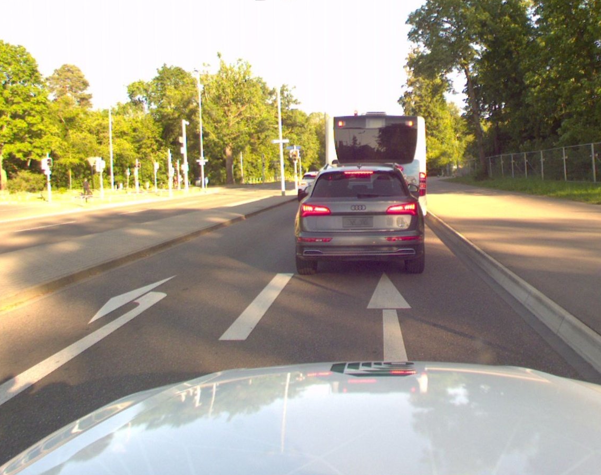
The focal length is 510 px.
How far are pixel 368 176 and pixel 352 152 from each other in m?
5.69

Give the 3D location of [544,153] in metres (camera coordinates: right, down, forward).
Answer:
(15.94, -5.30, 31.03)

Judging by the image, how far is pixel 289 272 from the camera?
7907mm

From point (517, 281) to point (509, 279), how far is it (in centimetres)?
28

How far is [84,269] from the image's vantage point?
8.32 meters

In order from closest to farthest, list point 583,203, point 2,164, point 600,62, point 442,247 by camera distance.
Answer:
point 442,247 < point 583,203 < point 600,62 < point 2,164

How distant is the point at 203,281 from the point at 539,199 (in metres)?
14.1

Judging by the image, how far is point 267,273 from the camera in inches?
312

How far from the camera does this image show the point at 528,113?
3306cm

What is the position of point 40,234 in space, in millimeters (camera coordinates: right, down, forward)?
(-6857, -179, 14962)

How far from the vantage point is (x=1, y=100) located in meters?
71.1

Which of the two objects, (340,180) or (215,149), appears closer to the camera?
(340,180)

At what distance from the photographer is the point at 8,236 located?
14860 mm

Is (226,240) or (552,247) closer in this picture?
(552,247)

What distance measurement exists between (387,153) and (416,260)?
564cm

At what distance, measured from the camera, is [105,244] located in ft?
36.0

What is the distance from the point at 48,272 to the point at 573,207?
1265 centimetres

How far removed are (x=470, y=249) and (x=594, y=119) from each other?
21169mm

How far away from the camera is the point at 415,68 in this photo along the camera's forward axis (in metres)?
41.2

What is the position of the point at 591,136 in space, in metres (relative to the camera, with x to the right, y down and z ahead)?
(14.33, -4.79, 22.99)

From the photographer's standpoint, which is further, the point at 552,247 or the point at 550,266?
the point at 552,247

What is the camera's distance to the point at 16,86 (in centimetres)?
7025

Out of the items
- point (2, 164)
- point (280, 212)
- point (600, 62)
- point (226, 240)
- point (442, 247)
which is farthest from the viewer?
point (2, 164)
